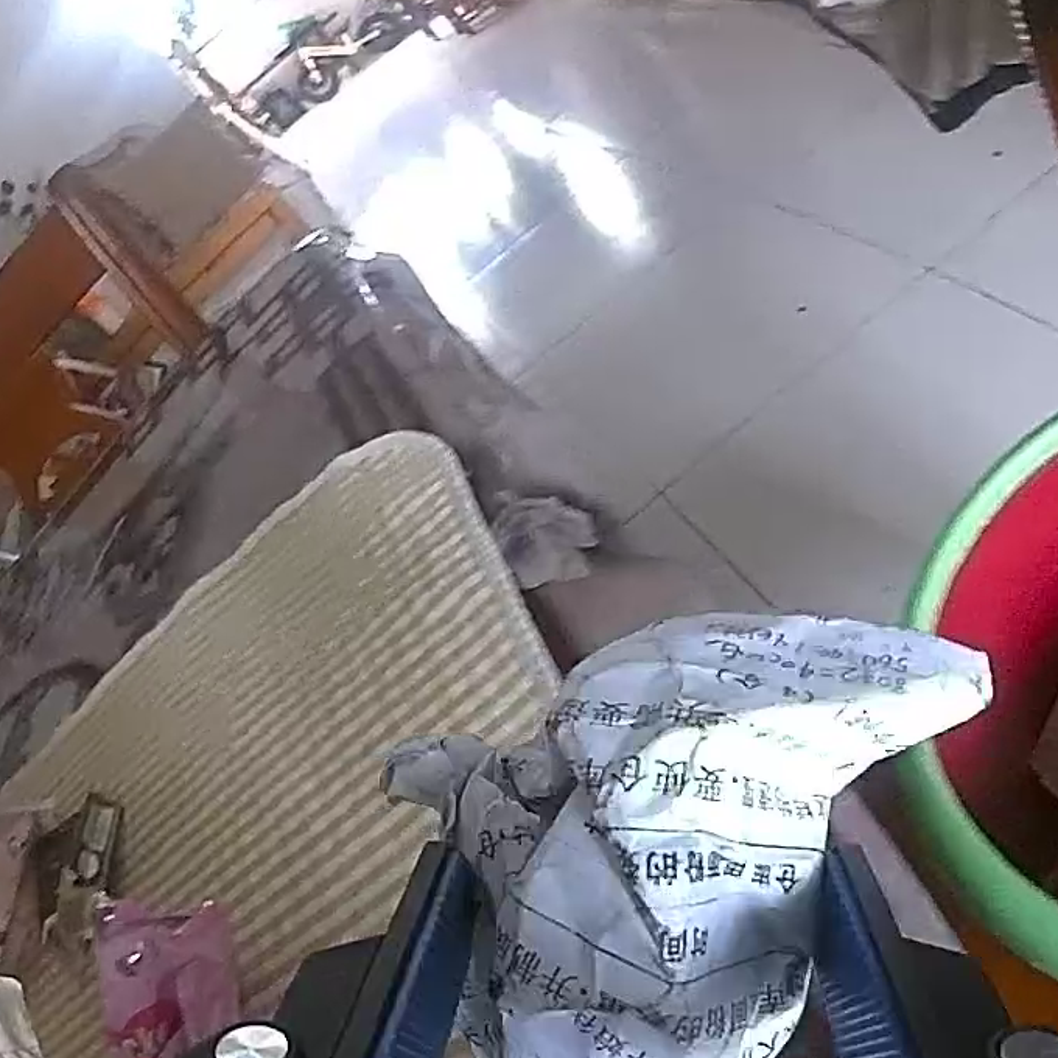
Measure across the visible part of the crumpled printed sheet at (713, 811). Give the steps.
Actual size: about 5.7 cm
Opposite edges: (657, 624), (784, 1049)
Size in the image = sqrt((784 - 657)^2 + (1049 - 624)^2) = 444 px
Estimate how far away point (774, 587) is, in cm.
127.2
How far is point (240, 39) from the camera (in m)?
4.060
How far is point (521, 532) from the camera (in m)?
0.352
